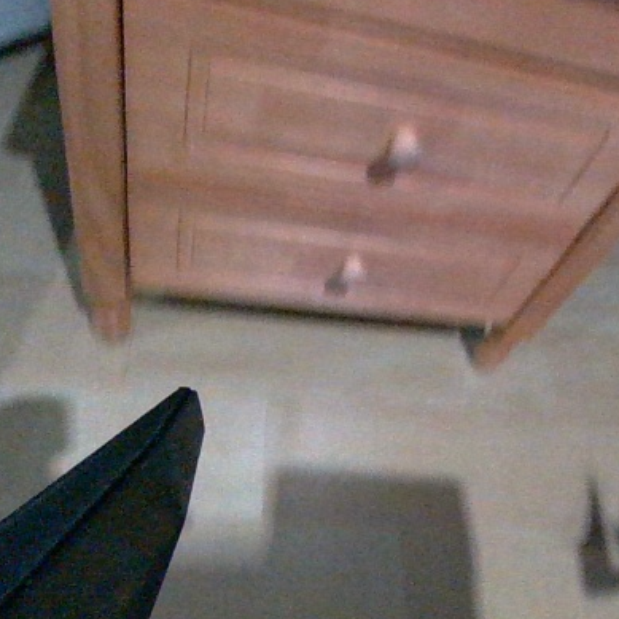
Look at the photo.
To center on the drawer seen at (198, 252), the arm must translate left.
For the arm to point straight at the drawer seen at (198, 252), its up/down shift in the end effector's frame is 16.3 cm down.
